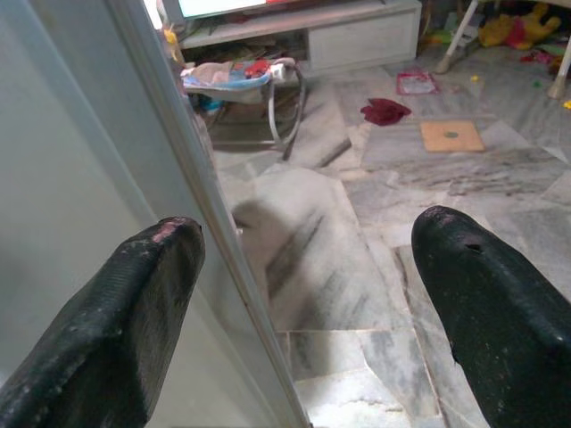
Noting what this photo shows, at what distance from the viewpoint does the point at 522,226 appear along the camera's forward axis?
1073mm

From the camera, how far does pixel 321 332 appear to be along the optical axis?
3.029 ft

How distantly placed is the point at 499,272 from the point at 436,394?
0.865 metres

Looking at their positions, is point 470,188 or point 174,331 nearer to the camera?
point 174,331

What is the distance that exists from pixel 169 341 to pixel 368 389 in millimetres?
848

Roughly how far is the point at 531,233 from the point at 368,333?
58.1 centimetres

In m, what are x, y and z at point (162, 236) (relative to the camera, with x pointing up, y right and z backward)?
(-0.005, -0.027, -0.079)

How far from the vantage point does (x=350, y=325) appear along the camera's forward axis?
92.5 centimetres

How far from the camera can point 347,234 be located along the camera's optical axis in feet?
3.731

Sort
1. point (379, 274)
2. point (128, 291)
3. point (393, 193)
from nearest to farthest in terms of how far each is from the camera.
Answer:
point (128, 291) → point (379, 274) → point (393, 193)

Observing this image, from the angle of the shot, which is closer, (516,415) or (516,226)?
(516,415)

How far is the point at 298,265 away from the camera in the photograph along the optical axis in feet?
3.538

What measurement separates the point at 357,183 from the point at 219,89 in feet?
1.891

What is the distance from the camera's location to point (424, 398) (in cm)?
78.7

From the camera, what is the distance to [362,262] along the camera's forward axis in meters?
1.055

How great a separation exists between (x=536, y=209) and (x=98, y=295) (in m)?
1.317

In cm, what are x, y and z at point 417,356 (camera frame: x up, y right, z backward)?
(-33.2, 30.1, -85.1)

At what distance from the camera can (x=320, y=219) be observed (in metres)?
1.196

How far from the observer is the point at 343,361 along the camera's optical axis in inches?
34.04

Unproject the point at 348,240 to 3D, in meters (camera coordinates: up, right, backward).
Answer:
(-0.079, 0.183, -1.122)

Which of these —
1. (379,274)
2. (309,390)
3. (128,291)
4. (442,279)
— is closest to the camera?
(128,291)

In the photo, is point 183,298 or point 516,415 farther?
point 183,298
